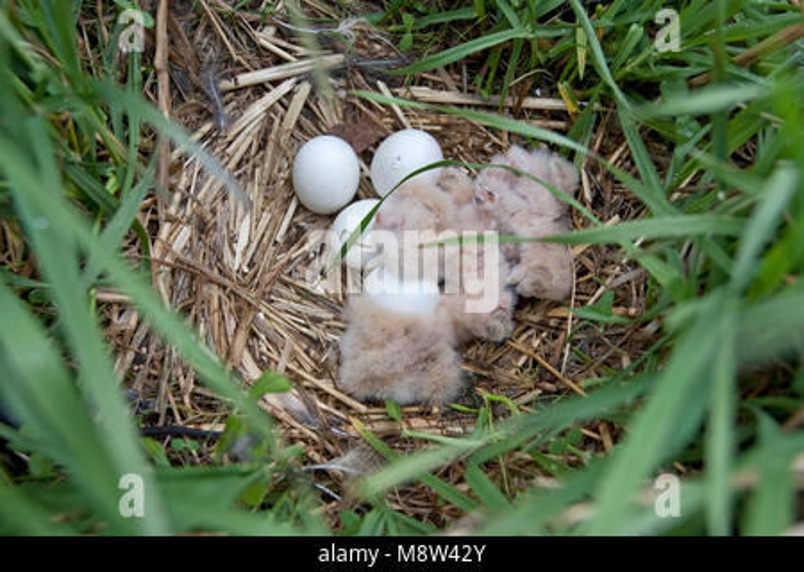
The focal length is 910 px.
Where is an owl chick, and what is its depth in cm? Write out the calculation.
Location: (454, 260)
Endpoints: (413, 181), (502, 338)
Apparent size = sqrt((502 - 413)^2 + (338 - 181)^2) = 180 px
True size: about 8.7 cm
Distance from the camera = focal length * true size / apparent size = 910 * 8.7 / 180 = 44.0 cm
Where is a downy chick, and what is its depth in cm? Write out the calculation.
Location: (531, 218)
Endpoints: (515, 145), (547, 299)
Apparent size = sqrt((547 - 515)^2 + (299 - 145)^2) = 157 px
True size: about 7.6 cm
Distance from the camera = focal length * true size / apparent size = 910 * 7.6 / 157 = 44.1 cm
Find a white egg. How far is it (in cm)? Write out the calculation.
Location: (326, 174)
Endpoints: (320, 213), (329, 136)
Apparent size = sqrt((329 - 320)^2 + (213 - 136)^2) = 78 px
True size: about 3.7 cm
Distance from the camera = focal length * true size / apparent size = 910 * 3.7 / 78 = 43.2 cm
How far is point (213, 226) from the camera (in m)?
0.435
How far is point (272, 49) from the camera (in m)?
0.461
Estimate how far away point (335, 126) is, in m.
0.465
